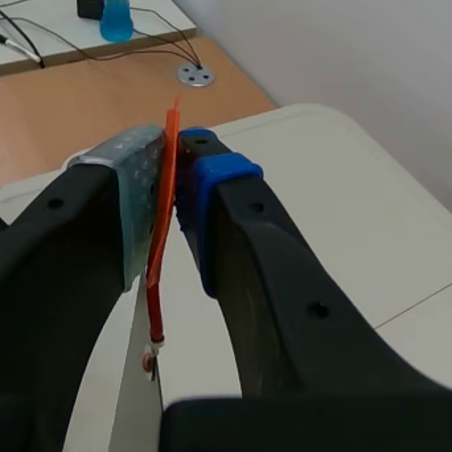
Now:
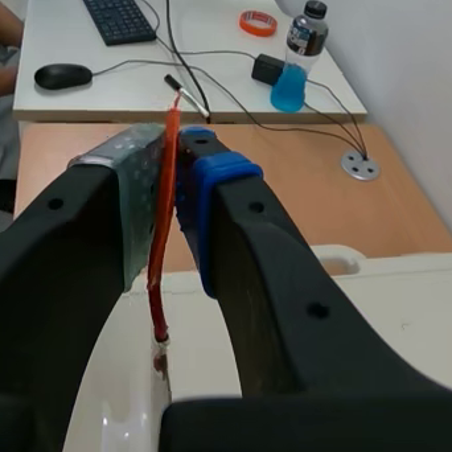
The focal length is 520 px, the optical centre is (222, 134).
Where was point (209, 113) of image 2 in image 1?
[40, 57]
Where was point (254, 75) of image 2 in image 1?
[80, 14]
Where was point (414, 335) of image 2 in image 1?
hidden
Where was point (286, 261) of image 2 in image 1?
on the gripper
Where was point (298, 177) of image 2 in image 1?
[138, 97]
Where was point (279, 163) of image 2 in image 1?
[118, 88]
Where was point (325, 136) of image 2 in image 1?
[159, 56]
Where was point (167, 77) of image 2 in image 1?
out of view
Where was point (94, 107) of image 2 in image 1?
out of view
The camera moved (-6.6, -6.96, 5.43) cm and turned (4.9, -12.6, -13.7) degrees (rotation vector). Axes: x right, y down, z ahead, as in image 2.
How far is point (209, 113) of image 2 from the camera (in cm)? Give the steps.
In image 1: (40, 57)
Lens distortion: small
Corrected for the turn = (40, 57) rotated by (-4.9, 12.6, 13.7) degrees = (178, 79)
Disparity in y = 79 − 113 = -34 px
Pixels from centre = 79 − 134 = -55 px
Depth = (focal length × move down − pixels from centre × move ahead) / disparity = (520 × (-6.96) − (-55) × 5.43) / (-34) = (-3619.2 − (-298.65)) / (-34) = -3320.55 / (-34) = 97.7 cm
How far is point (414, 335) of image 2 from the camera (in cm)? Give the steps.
In image 1: hidden, so can't triangulate
Estimated depth ≈ 45.6 cm
